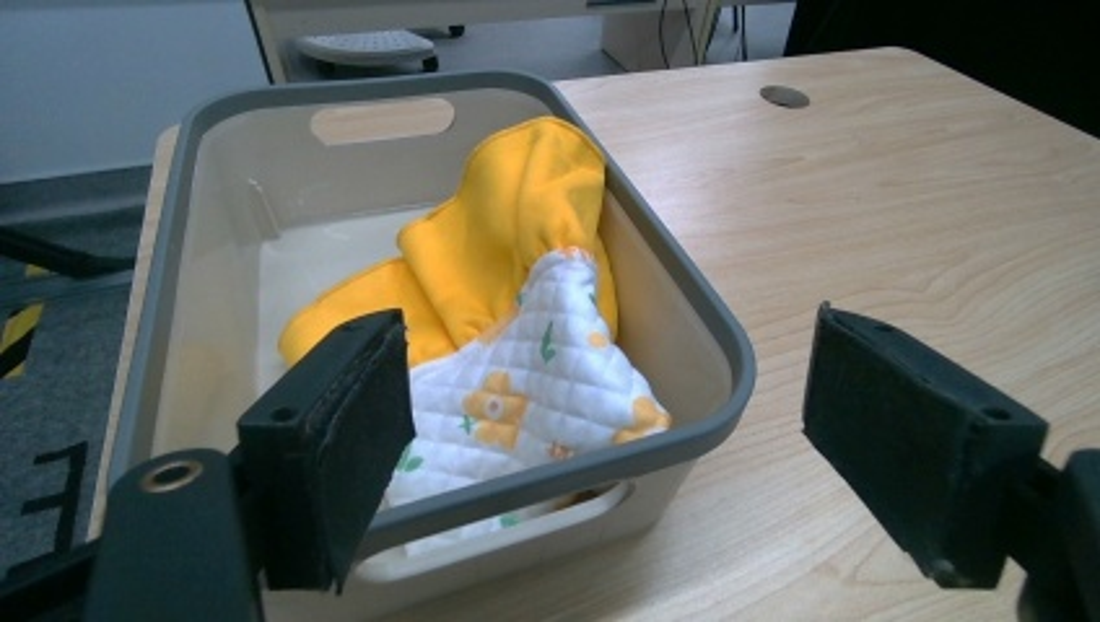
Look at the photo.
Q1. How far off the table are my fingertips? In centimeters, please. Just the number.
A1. 14.6

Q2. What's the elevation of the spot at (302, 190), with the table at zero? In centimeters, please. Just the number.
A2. 2.8

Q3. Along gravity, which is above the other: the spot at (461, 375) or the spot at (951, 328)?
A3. spot at (461, 375)

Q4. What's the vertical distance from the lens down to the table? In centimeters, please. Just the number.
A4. 23.2

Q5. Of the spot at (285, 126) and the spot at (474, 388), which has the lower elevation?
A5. spot at (474, 388)

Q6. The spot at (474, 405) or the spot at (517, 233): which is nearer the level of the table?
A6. spot at (474, 405)

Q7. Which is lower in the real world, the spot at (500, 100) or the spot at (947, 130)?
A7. spot at (947, 130)

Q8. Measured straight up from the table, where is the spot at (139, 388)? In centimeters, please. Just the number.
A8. 9.1

